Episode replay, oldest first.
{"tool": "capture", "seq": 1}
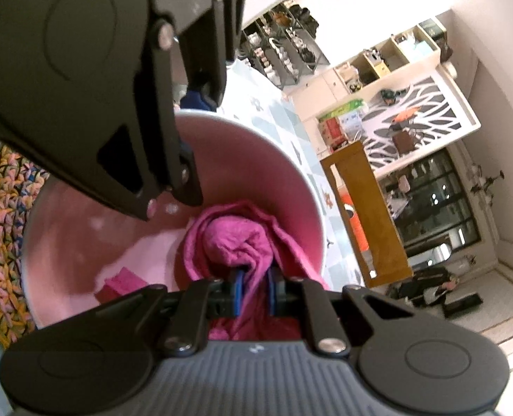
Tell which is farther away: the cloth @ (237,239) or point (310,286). the cloth @ (237,239)
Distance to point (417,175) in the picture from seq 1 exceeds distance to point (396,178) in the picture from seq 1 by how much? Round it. 29 in
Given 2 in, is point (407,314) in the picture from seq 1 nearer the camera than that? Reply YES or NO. NO
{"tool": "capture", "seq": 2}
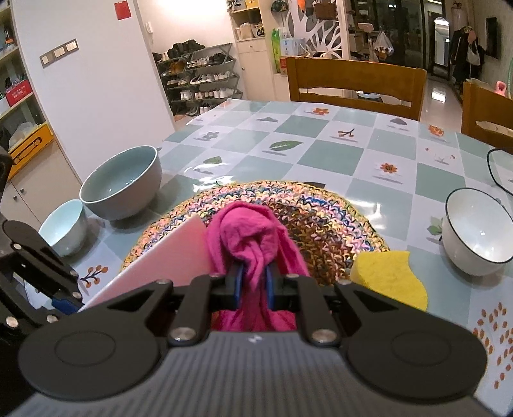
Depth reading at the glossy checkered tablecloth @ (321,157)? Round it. 16 in
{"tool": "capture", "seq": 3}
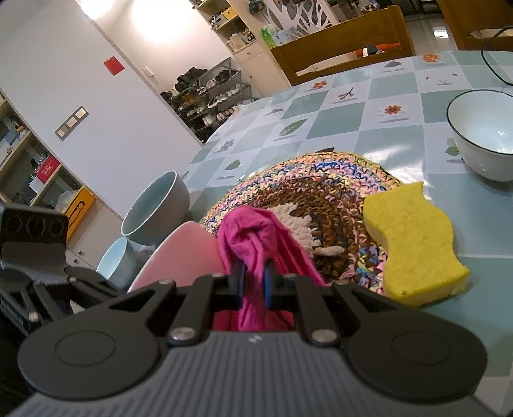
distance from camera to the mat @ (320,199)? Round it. 11 in
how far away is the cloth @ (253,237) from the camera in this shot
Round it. 6 in
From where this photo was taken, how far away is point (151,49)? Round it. 96 in
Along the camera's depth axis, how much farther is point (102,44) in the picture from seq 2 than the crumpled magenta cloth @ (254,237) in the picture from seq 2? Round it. 34 in
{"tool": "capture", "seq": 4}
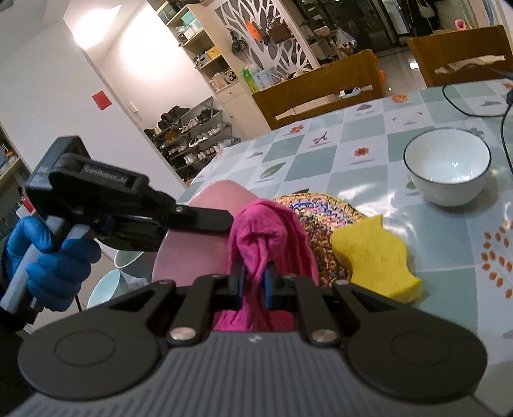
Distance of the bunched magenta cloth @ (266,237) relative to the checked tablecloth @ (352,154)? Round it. 13 in
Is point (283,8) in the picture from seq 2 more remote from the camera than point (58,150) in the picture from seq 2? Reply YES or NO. YES
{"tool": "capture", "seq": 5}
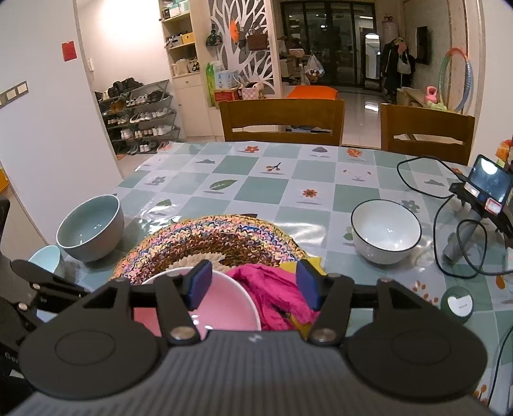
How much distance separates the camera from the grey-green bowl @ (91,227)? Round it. 17 in
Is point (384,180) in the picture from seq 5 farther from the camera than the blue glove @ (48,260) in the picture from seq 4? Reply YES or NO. YES
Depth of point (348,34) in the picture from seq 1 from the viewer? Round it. 86 in
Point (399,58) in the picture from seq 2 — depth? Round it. 122 in
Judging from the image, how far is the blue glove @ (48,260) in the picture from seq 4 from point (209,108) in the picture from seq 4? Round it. 109 in
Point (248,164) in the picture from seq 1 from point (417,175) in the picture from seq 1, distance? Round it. 195 in
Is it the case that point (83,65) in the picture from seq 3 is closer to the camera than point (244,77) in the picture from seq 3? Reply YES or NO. YES
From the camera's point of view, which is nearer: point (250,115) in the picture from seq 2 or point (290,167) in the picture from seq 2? point (290,167) in the picture from seq 2
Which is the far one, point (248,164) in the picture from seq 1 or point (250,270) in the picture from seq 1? point (248,164) in the picture from seq 1
